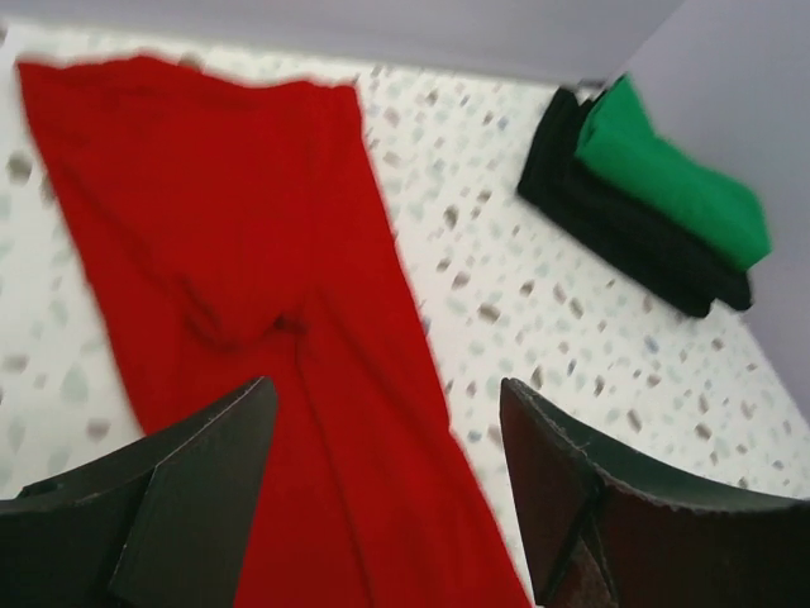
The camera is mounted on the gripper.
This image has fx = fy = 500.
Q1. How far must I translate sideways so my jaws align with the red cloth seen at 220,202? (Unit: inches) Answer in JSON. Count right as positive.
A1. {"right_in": -5.2}

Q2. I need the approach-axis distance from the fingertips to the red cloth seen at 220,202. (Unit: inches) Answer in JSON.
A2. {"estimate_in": 8.6}

